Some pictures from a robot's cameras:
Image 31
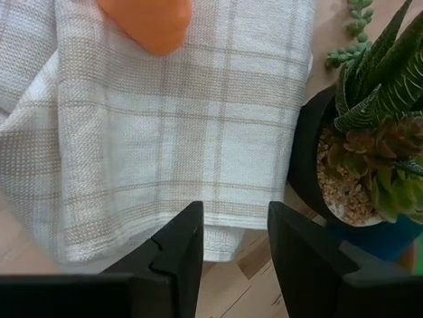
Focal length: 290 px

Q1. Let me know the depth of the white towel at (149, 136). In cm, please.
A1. 16.4 centimetres

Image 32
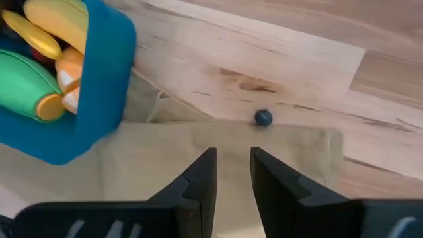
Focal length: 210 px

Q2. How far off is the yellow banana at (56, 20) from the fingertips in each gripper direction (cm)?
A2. 13.7 centimetres to the left, then 7.0 centimetres up, then 8.8 centimetres forward

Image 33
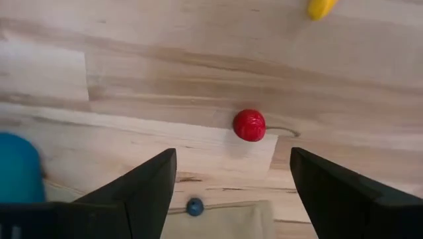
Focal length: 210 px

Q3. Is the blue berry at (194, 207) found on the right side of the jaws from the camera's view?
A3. no

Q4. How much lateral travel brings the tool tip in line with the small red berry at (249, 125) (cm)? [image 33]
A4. 1.2 centimetres to the right

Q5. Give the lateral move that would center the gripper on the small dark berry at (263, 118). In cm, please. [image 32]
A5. 3.0 centimetres to the right

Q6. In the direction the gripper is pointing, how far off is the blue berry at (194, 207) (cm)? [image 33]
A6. 5.0 centimetres

